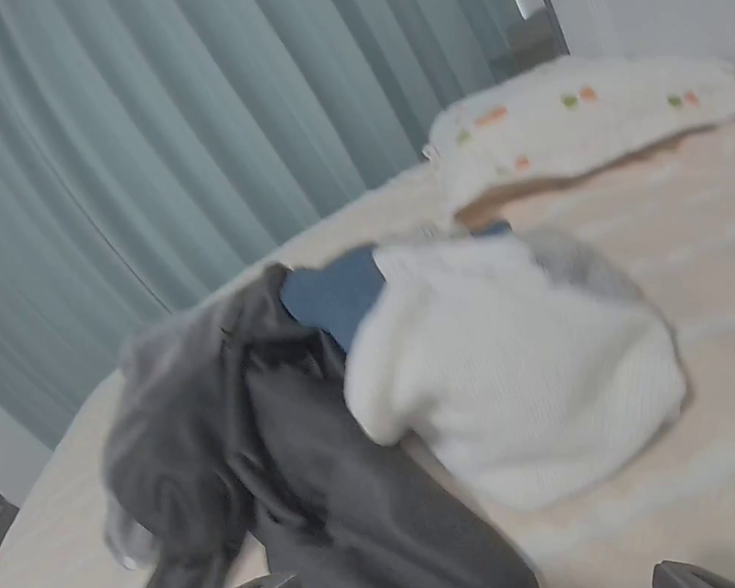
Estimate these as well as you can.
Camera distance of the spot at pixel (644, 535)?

~9.9 cm

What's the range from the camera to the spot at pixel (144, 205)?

~147.1 cm

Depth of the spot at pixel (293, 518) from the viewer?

~17.9 cm

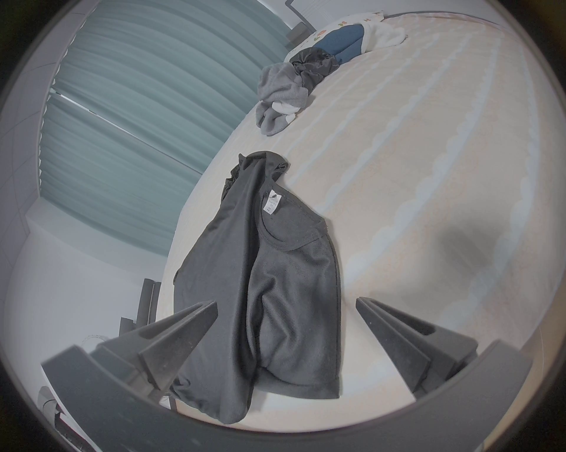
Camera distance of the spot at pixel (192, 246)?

~48.4 cm

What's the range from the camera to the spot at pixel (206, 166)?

~147.1 cm

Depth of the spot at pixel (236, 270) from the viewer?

~22.6 cm

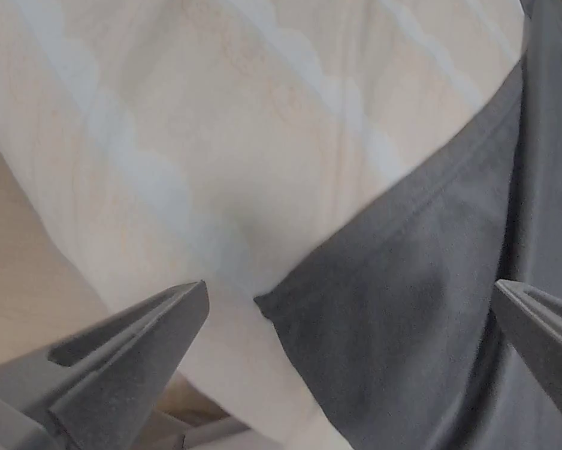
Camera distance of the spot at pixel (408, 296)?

~12.0 cm

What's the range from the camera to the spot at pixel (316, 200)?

~11.8 cm

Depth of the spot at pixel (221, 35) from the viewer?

~10.9 cm

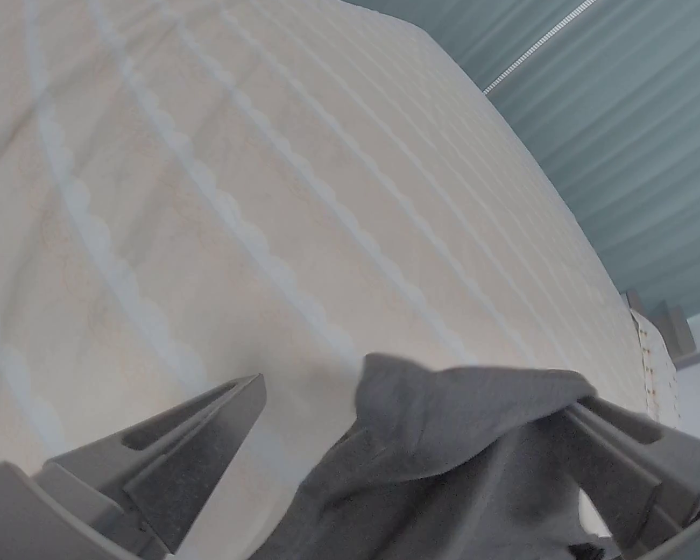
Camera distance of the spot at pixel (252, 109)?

~21.2 cm

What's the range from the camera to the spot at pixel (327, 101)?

~27.0 cm

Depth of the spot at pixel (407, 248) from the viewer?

~24.9 cm

